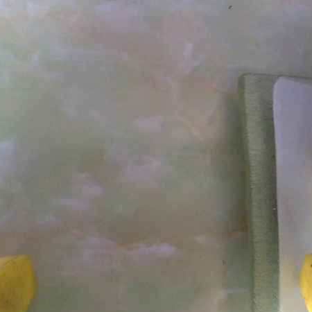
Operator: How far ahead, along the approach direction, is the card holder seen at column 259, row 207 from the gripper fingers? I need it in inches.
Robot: 0.6 in.
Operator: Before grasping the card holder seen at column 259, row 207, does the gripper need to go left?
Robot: Nope.
